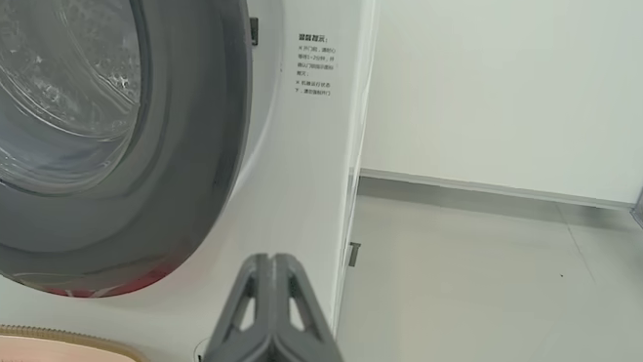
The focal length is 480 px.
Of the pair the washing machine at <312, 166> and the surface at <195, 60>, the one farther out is the washing machine at <312, 166>.
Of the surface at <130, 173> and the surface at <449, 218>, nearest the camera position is the surface at <130, 173>.
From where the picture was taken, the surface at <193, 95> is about thirty-four centimetres away.
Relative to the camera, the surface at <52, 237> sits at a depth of forty-two centimetres.
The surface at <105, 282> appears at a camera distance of forty-one centimetres.
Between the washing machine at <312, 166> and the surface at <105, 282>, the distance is twenty-two centimetres.
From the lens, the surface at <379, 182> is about one hundred twenty centimetres away.
